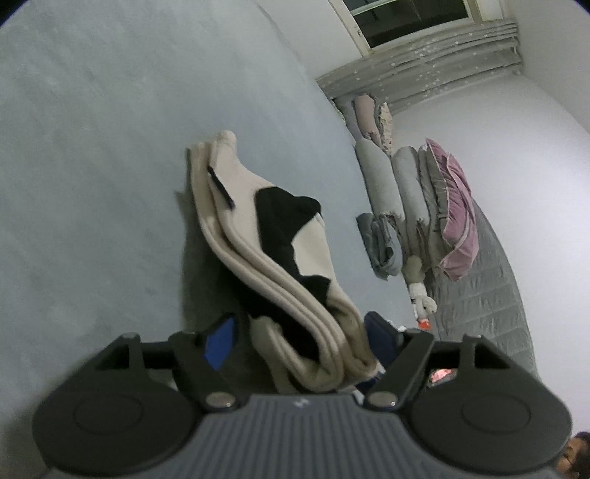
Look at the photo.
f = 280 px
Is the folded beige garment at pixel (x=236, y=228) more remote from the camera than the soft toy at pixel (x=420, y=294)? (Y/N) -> N
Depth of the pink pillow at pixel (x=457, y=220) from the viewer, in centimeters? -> 102.5
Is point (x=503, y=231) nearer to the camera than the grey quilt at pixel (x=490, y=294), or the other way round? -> grey quilt at pixel (x=490, y=294)
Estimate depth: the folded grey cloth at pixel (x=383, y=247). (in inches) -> 28.3
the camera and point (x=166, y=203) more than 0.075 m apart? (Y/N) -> Y
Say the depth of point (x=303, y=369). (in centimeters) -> 15.0
